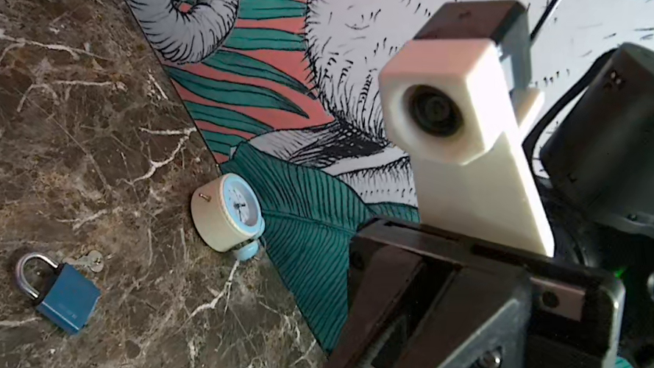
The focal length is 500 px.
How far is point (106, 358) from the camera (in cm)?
43.9
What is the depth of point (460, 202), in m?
0.185
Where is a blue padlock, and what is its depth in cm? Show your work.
Pixel: (70, 300)
Opposite edges: (18, 262), (90, 314)
Size in the image = √((90 − 18)² + (314 − 262)²) = 89 px
True size ≈ 7.2 cm
Depth = focal length × true size / size in the image = 500 × 7.2 / 89 = 40.4 cm
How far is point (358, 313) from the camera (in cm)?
16.9
